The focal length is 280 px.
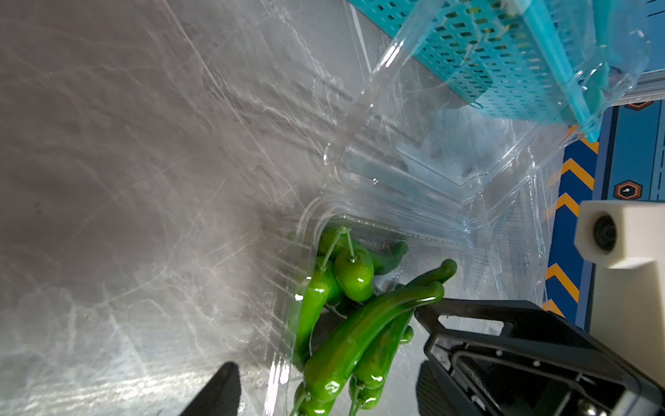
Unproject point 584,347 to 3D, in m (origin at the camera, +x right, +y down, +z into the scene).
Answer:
(0.143, 0.074, 0.158)

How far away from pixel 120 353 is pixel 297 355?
0.086 meters

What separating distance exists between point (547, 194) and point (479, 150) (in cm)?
34.4

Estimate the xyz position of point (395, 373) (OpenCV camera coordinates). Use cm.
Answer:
(6.0, 14.8, 26.5)

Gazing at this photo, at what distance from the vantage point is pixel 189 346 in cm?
14.2

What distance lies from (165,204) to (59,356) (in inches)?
2.69

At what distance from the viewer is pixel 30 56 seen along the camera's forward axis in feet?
0.334

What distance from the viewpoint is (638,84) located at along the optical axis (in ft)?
2.086

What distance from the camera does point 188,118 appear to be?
0.448 feet

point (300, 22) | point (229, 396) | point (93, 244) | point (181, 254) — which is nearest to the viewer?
point (229, 396)

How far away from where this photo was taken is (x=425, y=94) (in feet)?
0.866

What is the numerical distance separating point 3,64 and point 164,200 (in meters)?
0.065

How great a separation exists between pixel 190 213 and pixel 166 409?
0.302ft

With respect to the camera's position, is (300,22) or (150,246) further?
(300,22)

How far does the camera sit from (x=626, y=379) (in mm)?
125

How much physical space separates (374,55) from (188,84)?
0.460 feet

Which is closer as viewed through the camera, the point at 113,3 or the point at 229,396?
the point at 229,396

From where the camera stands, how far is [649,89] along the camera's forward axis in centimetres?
62.4

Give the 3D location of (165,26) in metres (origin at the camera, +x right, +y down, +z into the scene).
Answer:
(-0.075, -0.076, 0.128)

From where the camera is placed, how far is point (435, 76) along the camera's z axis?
10.62 inches

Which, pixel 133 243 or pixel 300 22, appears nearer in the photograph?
pixel 133 243

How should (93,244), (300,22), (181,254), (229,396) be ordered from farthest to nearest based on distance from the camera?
1. (300,22)
2. (181,254)
3. (93,244)
4. (229,396)

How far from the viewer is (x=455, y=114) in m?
0.303
